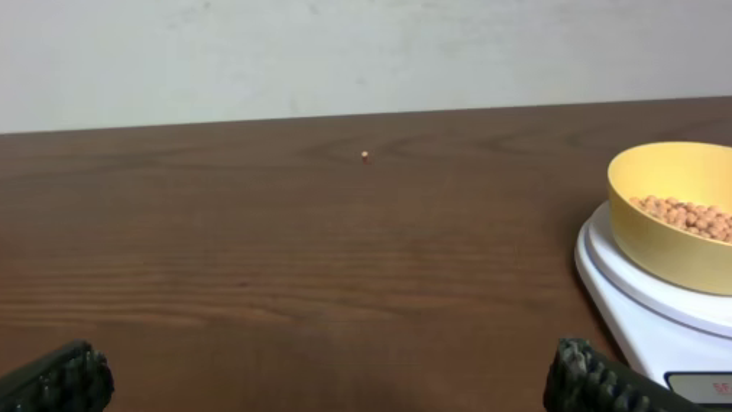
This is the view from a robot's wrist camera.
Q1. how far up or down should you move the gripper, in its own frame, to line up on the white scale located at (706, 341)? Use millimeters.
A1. down by 110

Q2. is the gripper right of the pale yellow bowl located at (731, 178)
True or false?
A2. false

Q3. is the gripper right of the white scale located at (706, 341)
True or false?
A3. false

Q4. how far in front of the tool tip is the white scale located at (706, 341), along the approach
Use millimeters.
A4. 130

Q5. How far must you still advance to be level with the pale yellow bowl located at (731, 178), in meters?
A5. 0.222

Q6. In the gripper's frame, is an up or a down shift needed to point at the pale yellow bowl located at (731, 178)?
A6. down

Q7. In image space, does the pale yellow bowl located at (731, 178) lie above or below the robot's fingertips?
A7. above

